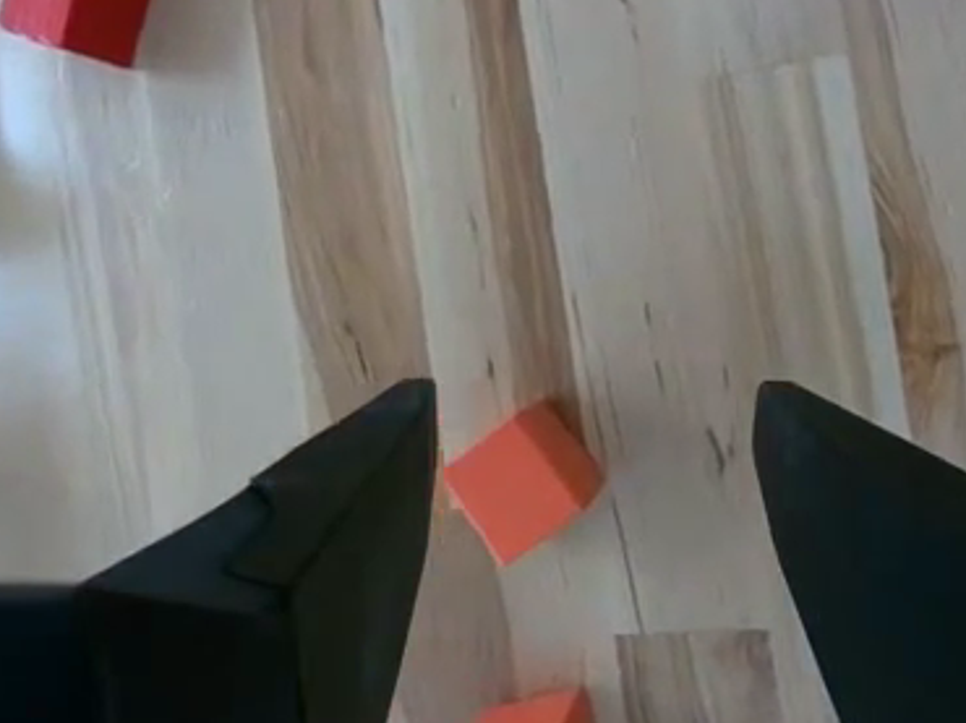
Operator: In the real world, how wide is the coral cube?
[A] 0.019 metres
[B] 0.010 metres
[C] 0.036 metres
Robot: [C]
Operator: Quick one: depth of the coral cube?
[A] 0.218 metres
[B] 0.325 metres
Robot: [A]
